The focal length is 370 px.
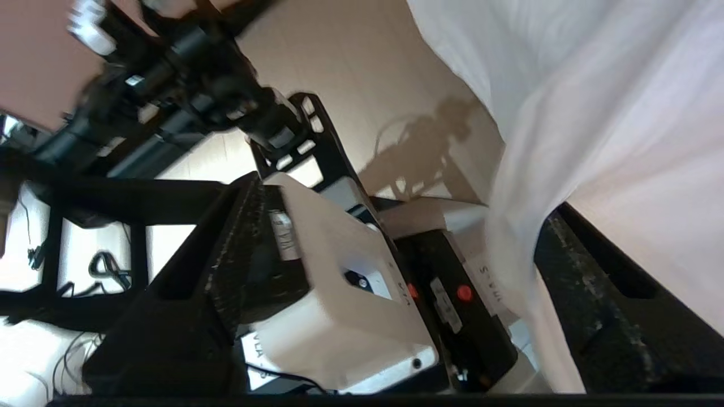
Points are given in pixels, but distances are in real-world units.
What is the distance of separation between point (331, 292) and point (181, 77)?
14.09 inches

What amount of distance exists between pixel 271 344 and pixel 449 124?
0.933m

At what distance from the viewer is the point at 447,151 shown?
1.034 meters

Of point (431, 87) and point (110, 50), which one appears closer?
point (110, 50)

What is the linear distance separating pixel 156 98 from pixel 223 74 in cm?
8.9

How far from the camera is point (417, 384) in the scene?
417 millimetres

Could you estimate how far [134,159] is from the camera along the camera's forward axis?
1.716 feet

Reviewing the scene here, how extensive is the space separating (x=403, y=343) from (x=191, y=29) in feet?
1.385

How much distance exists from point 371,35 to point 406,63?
0.786ft

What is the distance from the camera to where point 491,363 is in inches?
23.74

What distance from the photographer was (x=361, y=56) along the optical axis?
4.429 feet

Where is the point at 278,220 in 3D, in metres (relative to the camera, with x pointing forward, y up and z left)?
(0.266, -0.010, 0.061)

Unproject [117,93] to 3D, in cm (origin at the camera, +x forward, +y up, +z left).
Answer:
(44.4, 13.8, 29.9)

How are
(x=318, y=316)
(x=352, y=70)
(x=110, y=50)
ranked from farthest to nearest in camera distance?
1. (x=352, y=70)
2. (x=110, y=50)
3. (x=318, y=316)

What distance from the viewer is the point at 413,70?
1.203m

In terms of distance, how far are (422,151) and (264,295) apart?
898 millimetres

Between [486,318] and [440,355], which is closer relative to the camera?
[440,355]

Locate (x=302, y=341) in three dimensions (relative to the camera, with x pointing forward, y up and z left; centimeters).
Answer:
(24.6, -9.0, 4.0)

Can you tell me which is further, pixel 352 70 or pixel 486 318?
pixel 352 70

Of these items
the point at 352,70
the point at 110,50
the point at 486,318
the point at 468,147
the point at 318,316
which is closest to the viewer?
the point at 318,316

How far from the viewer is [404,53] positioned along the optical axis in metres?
1.251

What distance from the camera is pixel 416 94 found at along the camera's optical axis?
1.162 meters

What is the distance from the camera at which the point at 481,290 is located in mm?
666
